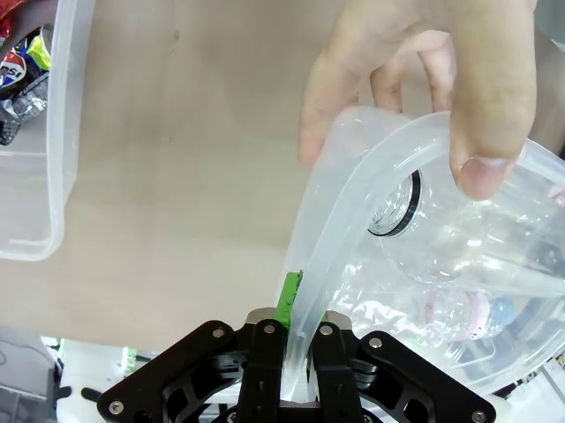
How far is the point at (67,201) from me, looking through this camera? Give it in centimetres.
28.3 cm
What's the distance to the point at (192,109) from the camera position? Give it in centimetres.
26.6 cm
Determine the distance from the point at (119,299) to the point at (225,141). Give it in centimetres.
24.7 cm
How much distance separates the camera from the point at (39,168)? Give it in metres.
0.256 m
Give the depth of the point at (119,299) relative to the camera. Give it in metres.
0.365 m
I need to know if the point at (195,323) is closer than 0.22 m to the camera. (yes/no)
No
